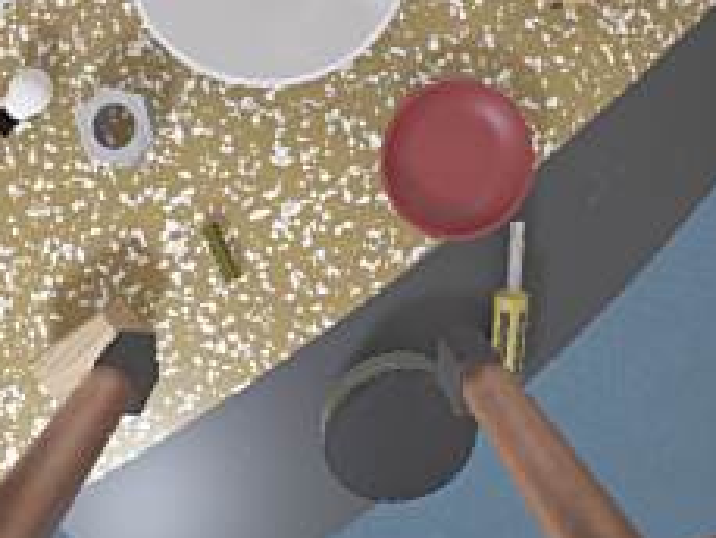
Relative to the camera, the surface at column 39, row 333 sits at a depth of 33.6 centimetres.
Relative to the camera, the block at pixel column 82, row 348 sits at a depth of 30.5 centimetres.
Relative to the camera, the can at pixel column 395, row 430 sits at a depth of 33.0 centimetres.
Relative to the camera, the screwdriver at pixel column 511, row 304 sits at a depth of 33.6 centimetres.
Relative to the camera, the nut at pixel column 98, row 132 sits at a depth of 30.2 centimetres.
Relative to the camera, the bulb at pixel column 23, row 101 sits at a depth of 28.3 centimetres.
